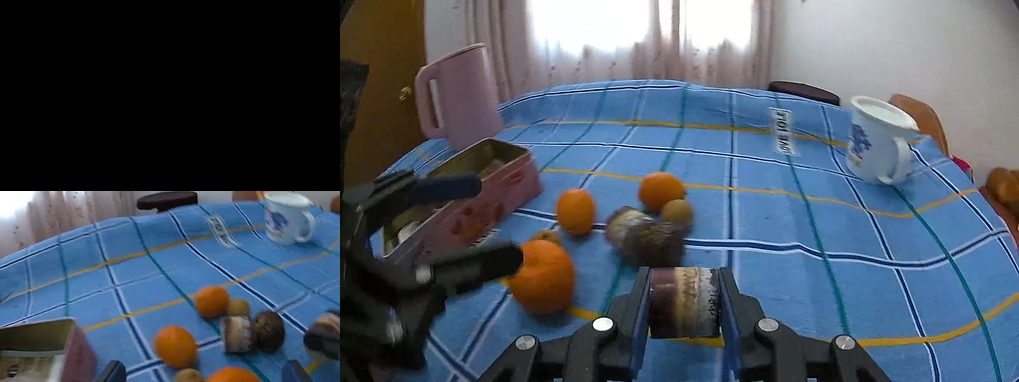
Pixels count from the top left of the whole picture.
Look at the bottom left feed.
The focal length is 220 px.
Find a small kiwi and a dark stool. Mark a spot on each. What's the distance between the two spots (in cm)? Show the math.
Small kiwi: pixel (238, 307), depth ≈ 23.1 cm
Dark stool: pixel (168, 198), depth ≈ 186.7 cm
Offset across the image ≈ 104.8 cm
Depth offset = 186.7 - 23.1 = 163.6 cm
Total distance = √(offset across the image² + depth offset²) = √(104.8² + 163.6²) = 194.3 cm
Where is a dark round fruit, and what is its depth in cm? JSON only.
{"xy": [268, 331], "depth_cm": 18.6}
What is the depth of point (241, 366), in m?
0.190
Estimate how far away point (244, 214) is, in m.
0.459
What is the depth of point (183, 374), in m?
0.161
